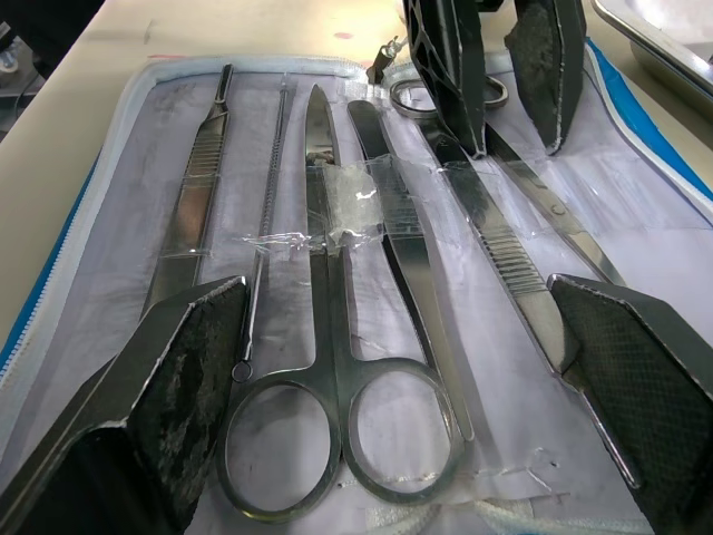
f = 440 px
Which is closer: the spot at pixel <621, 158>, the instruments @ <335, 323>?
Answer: The instruments @ <335, 323>
